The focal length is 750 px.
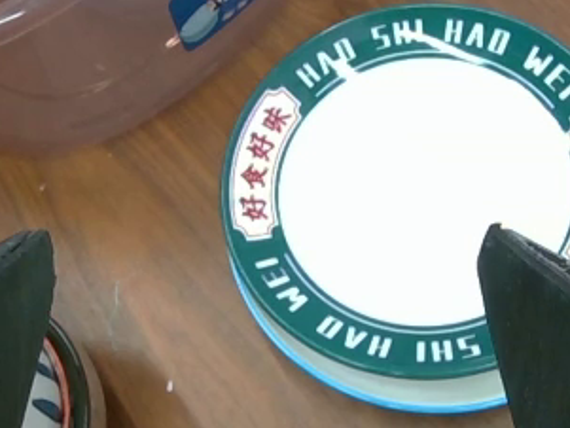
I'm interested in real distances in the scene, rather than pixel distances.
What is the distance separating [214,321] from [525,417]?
29.0cm

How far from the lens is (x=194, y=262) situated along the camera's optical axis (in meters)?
0.419

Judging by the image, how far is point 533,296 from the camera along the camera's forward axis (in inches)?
4.76

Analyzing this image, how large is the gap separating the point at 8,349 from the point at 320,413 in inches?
10.63

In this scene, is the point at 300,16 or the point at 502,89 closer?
the point at 502,89

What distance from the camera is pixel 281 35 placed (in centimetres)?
46.2

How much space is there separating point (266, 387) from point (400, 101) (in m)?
0.165

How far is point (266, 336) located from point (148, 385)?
2.66 inches

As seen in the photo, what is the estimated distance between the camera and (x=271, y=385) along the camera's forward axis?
38.6 cm

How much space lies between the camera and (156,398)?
15.61 inches

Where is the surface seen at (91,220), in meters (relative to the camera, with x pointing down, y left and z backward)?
(0.003, 0.115, -0.442)

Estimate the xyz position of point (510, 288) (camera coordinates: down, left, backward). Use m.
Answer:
(0.013, -0.040, -0.133)

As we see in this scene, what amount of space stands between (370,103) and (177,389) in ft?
0.598

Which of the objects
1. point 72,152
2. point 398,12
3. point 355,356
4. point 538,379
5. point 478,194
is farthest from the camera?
point 72,152

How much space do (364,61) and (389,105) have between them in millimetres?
29

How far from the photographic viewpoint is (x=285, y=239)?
378 millimetres

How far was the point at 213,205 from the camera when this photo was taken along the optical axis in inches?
16.90

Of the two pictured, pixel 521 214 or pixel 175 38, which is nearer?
pixel 521 214

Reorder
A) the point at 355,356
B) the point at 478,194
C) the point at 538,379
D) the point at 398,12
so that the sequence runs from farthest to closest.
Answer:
the point at 398,12 > the point at 478,194 > the point at 355,356 > the point at 538,379

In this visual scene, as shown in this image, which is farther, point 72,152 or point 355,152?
point 72,152

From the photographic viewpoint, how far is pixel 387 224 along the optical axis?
37.7 centimetres

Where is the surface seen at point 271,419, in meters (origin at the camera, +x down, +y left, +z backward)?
(0.102, 0.007, -0.381)

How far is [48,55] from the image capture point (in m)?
0.354
